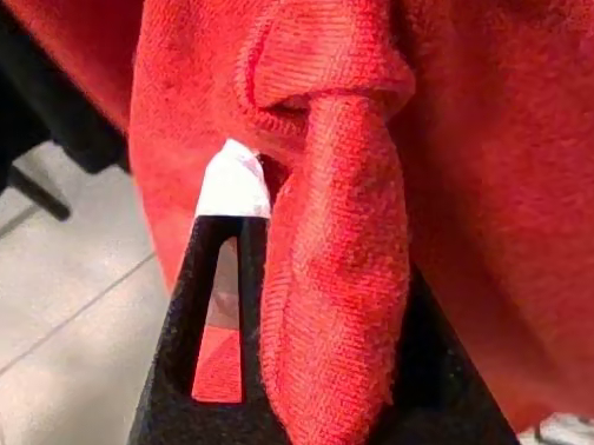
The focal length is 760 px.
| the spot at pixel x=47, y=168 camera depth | 1295 mm |
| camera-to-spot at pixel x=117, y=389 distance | 1009 mm |
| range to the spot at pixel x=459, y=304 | 154 mm |
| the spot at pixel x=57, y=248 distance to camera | 1185 mm |
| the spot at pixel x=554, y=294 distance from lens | 155 mm |
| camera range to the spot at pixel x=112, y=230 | 1160 mm |
